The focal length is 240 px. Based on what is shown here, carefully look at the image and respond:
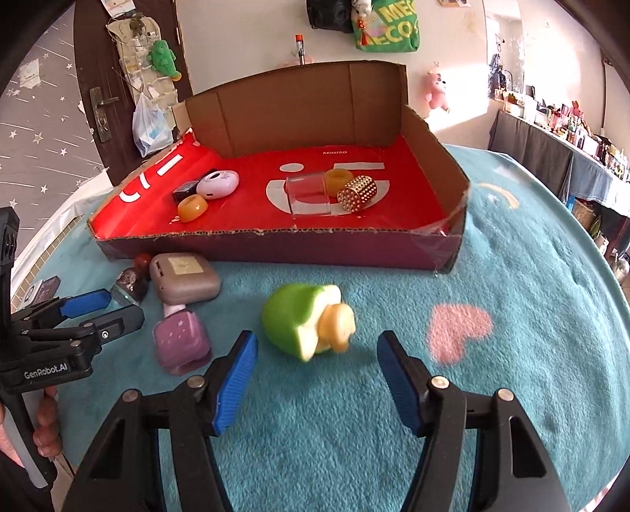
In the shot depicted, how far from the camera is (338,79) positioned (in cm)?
25.6

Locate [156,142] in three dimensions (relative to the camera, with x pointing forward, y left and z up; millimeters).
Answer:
(773, 699, 575)

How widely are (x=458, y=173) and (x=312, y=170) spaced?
0.682 feet

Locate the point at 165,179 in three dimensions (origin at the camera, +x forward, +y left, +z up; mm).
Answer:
(289, 223, 140)

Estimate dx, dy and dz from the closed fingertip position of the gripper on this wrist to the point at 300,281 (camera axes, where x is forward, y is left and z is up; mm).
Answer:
(38, 12, 31)

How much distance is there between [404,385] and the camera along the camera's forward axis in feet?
0.242

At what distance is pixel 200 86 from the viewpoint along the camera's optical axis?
1.006m

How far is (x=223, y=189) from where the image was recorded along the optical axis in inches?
9.84

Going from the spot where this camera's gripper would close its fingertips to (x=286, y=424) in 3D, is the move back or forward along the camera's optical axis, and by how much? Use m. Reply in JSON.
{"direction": "back", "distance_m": 0.026}

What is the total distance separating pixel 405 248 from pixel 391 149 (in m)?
0.240

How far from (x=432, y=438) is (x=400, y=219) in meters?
0.176

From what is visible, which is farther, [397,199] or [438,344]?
[397,199]

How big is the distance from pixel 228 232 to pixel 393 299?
113 millimetres

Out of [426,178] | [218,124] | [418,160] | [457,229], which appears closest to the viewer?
[457,229]

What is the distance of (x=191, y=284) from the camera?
0.482 ft

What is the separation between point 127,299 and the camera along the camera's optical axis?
0.512 ft

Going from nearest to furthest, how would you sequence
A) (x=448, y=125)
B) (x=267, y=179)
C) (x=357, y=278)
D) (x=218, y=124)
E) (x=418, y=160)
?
(x=357, y=278) → (x=418, y=160) → (x=267, y=179) → (x=218, y=124) → (x=448, y=125)

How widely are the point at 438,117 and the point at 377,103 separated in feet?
3.792

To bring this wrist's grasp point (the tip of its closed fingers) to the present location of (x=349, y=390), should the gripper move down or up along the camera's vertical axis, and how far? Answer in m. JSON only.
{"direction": "down", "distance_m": 0.024}

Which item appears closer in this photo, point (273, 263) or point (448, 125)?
point (273, 263)

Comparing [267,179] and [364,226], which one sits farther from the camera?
[267,179]

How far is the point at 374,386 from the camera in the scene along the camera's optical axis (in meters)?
0.112

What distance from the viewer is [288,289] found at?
0.126 m

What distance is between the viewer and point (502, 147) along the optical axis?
3.124 feet

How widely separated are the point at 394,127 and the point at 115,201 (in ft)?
1.300

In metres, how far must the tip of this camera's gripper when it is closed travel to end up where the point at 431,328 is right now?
0.068

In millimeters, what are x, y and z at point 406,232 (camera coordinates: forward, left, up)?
(124, -50, 23)
